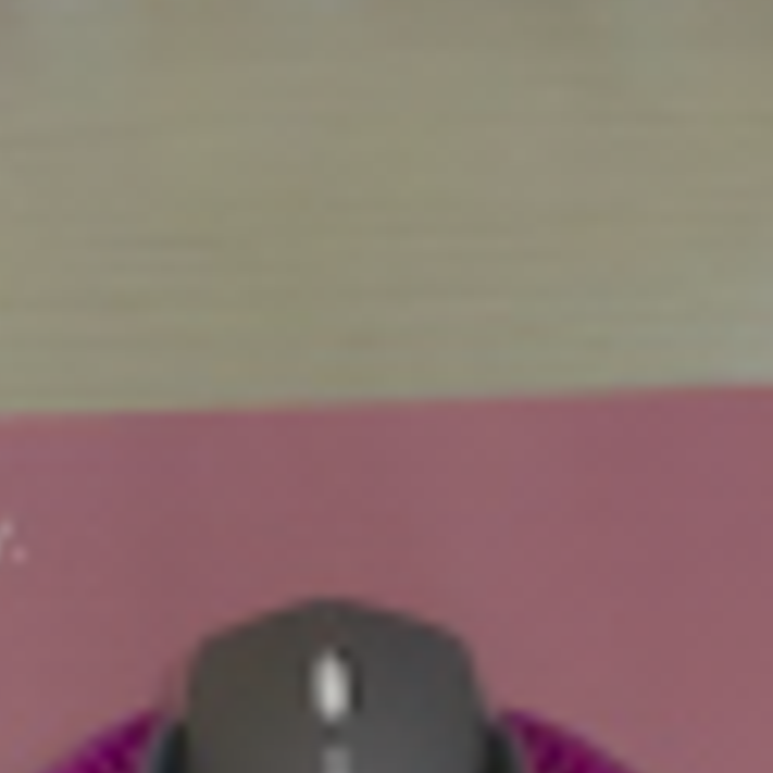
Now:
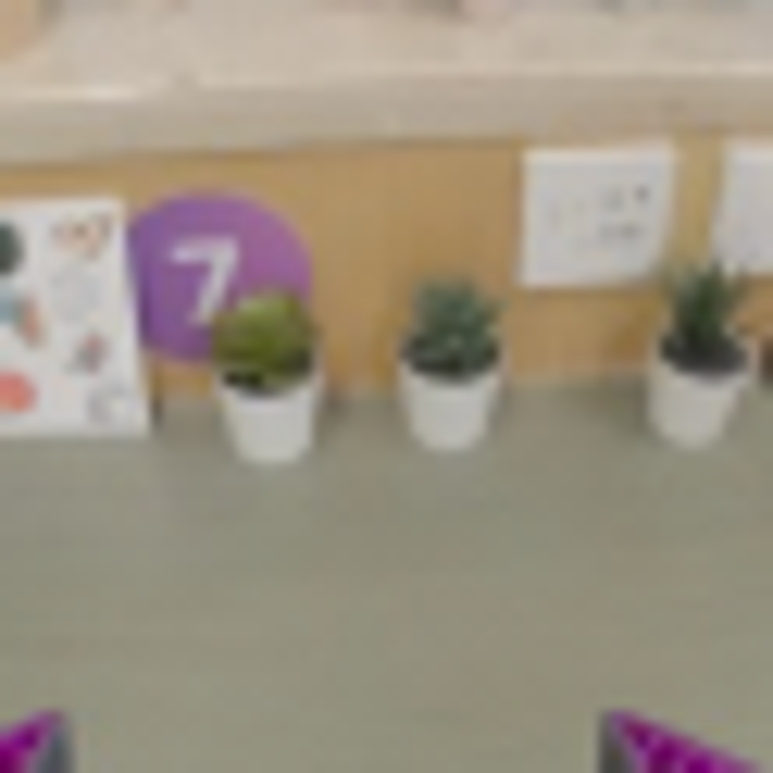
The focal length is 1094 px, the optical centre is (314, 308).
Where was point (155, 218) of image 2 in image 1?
out of view
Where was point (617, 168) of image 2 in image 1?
out of view
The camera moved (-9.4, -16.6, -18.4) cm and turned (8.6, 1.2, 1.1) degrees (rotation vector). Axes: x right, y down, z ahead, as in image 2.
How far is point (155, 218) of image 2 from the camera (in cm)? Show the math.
Same point in image 1: out of view, so can't triangulate
Depth ≈ 61.0 cm
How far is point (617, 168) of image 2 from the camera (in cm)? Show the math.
Same point in image 1: out of view, so can't triangulate
Depth ≈ 59.5 cm
